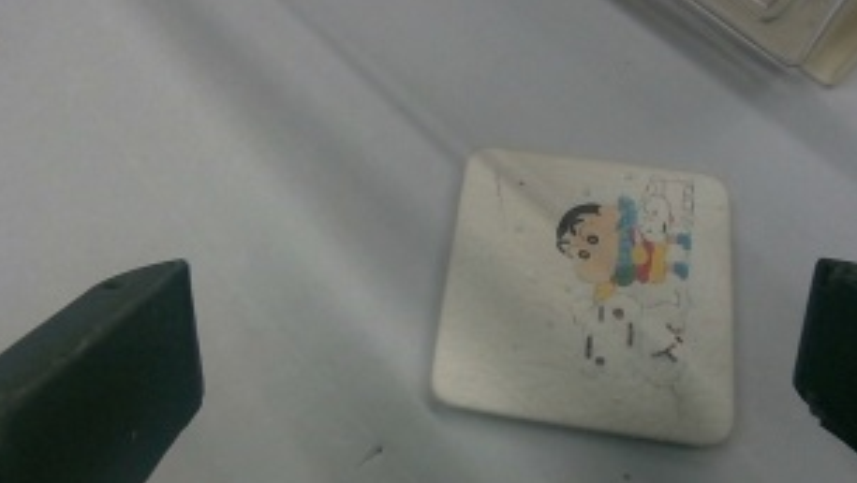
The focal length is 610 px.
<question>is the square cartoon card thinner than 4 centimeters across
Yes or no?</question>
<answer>no</answer>
